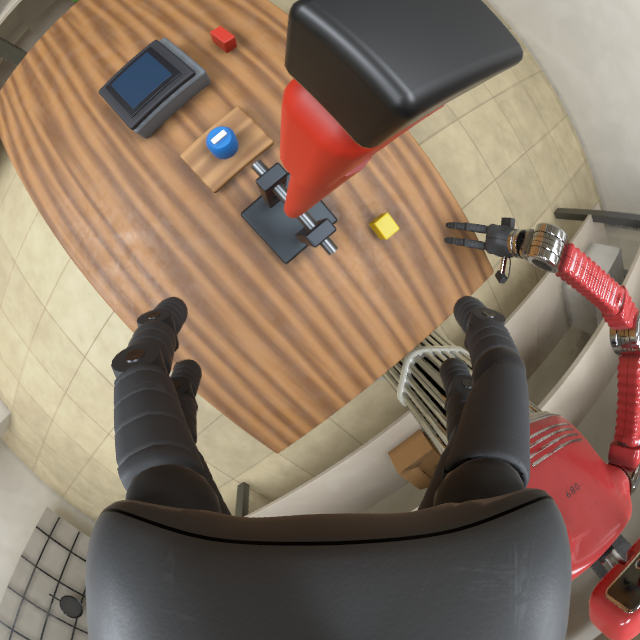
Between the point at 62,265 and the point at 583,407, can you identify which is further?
the point at 62,265

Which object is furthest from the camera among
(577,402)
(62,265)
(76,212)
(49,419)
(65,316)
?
(49,419)

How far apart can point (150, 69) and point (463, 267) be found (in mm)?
852

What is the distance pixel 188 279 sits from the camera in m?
0.543

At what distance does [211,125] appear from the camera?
448mm

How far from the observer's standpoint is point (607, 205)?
1.456 m

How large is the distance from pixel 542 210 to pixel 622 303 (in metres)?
1.723

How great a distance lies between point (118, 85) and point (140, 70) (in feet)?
0.181

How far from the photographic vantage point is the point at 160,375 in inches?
2.67

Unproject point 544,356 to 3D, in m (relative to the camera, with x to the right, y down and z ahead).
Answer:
(1.467, 0.238, 1.380)

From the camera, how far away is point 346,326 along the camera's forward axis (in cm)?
62.9

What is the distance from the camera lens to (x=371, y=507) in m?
1.664

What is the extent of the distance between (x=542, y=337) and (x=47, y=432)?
3.848m

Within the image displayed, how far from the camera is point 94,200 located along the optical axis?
1.461 ft

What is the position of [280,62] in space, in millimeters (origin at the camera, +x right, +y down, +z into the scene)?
(-87, -567, 418)

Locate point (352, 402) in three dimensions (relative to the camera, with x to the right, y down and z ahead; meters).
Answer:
(0.202, 0.513, 1.662)

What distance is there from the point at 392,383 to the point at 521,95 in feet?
7.400

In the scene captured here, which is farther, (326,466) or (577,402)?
(326,466)

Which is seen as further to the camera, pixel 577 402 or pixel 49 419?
pixel 49 419

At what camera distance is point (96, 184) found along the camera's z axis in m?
0.435

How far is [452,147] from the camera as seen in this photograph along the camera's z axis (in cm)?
125.9

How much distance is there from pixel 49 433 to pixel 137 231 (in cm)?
245.7

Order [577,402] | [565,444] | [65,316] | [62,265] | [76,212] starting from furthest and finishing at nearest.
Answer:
1. [65,316]
2. [62,265]
3. [577,402]
4. [76,212]
5. [565,444]
